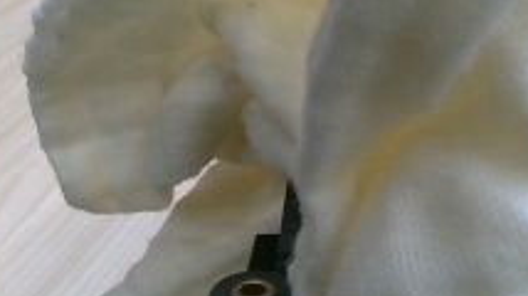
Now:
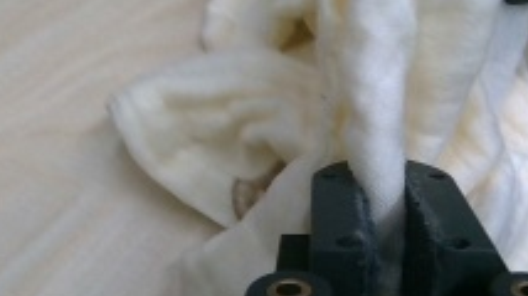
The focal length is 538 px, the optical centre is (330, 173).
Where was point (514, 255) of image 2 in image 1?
out of view
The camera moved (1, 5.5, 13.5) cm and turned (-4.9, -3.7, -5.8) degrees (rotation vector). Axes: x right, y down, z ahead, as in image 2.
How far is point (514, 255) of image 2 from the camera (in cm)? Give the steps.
In image 1: out of view, so can't triangulate
Estimated depth ~ 11.9 cm
